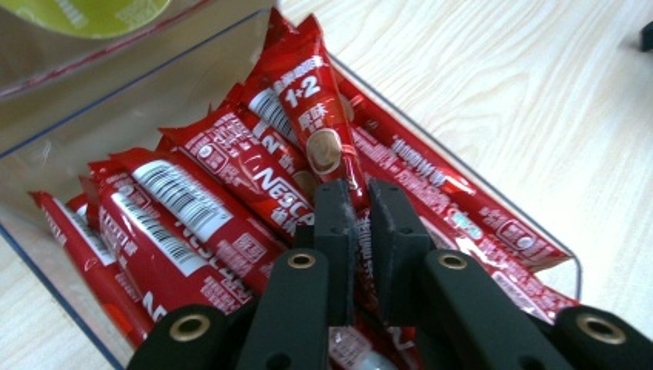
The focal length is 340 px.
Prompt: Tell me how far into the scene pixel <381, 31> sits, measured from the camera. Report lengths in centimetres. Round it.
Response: Its depth is about 27 centimetres.

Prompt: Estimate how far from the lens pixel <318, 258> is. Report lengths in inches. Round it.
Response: I'd say 3 inches.

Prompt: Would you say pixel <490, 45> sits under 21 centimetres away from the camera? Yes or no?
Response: no

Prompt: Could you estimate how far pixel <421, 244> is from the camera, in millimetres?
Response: 74 millimetres or so.

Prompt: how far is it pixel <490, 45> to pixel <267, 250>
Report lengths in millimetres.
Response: The distance is about 264 millimetres.

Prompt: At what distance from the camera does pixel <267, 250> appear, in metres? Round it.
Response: Its depth is about 0.11 metres.

